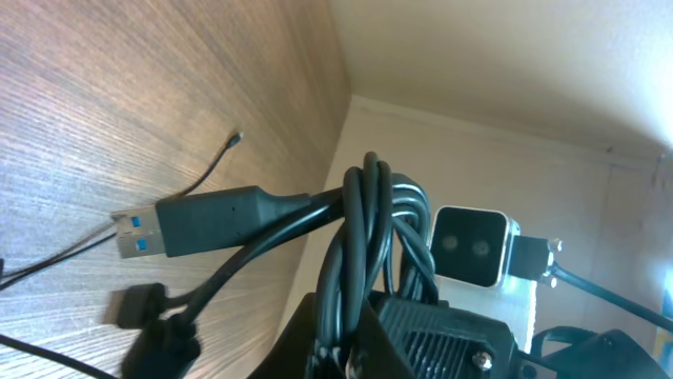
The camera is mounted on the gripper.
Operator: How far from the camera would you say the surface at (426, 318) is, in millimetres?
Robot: 124
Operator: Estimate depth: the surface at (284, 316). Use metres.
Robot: 0.84
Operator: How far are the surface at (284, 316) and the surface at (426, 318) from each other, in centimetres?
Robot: 78
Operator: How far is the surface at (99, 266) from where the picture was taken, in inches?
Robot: 11
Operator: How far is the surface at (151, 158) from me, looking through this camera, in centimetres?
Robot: 29
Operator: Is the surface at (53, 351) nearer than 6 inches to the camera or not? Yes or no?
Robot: No
